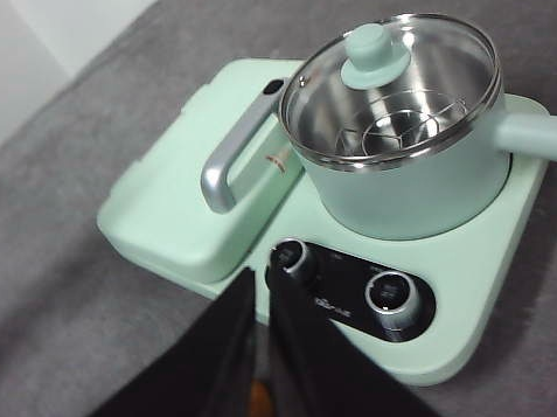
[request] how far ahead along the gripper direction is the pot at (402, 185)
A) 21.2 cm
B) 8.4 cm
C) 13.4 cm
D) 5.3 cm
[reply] A) 21.2 cm
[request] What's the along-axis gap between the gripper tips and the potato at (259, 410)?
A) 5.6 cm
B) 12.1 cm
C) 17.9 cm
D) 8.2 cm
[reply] C) 17.9 cm
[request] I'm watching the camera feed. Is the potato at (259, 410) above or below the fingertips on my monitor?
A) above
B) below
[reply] B) below
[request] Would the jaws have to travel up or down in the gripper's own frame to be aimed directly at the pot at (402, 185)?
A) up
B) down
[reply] B) down
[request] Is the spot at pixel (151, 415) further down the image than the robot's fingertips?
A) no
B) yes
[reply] B) yes
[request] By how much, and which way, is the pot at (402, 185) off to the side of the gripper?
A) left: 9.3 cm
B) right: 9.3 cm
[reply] B) right: 9.3 cm
